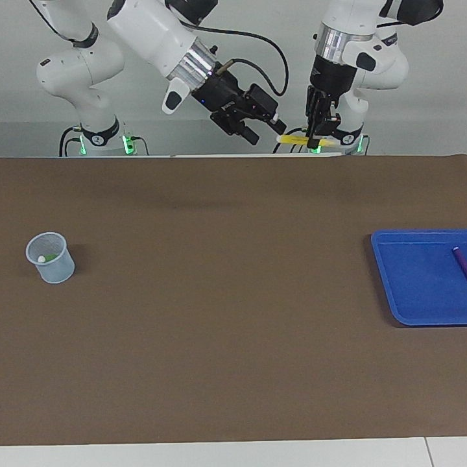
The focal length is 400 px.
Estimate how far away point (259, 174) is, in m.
1.21
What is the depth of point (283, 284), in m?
0.99
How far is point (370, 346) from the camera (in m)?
0.90
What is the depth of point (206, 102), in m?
0.70
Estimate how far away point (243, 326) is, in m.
0.93
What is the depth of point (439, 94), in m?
1.85
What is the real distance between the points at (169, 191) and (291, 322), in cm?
51.4
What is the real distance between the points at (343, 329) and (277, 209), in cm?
37.9
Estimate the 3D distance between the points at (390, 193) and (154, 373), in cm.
82.1
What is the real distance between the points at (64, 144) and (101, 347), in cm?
86.1
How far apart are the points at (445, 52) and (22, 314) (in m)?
1.86
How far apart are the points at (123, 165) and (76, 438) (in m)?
0.75
